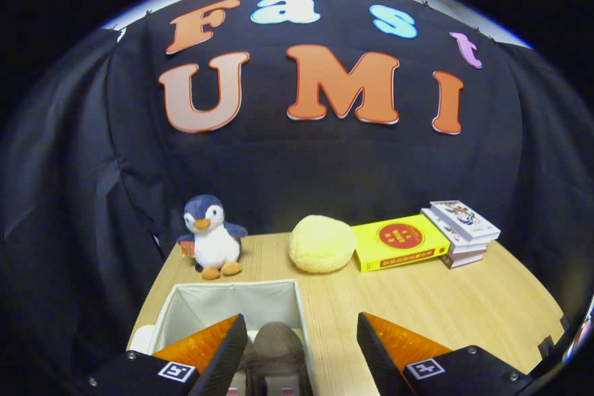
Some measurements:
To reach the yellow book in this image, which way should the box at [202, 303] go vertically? up
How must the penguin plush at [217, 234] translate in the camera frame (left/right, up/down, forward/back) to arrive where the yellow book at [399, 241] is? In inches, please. right by 18.7, then down by 0.9, then forward by 2.3
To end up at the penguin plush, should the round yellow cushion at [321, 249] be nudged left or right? left
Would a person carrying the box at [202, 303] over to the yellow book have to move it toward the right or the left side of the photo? right
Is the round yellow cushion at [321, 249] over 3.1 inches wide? yes
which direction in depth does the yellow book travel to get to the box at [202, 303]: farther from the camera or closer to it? closer
